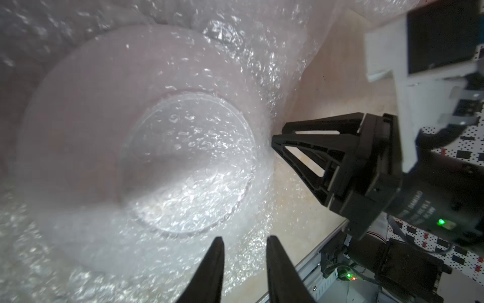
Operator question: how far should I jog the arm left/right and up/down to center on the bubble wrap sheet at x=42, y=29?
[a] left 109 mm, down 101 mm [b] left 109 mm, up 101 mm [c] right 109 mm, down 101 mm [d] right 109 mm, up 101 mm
[b] left 109 mm, up 101 mm
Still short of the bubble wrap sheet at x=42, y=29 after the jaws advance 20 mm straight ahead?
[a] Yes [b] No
[a] Yes
